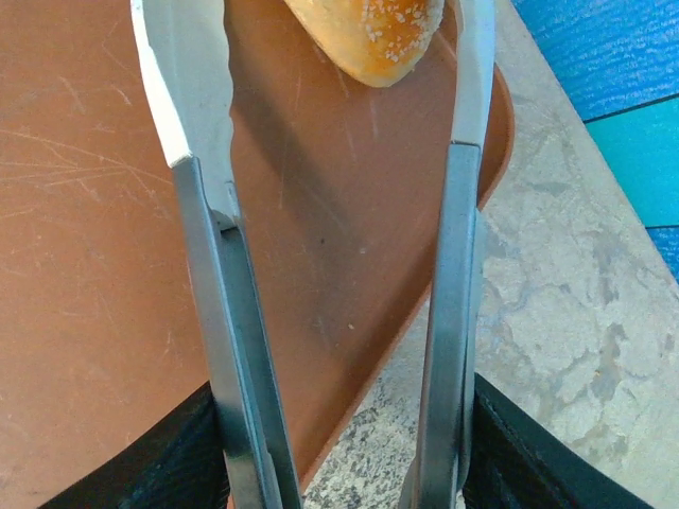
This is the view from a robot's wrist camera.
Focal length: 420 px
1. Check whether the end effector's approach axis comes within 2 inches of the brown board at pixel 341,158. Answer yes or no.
yes
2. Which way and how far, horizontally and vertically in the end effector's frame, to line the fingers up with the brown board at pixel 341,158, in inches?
left 0.1 inches, up 1.3 inches
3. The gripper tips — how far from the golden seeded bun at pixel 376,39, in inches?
roughly 4.0 inches
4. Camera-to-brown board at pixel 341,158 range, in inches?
roughly 6.1 inches
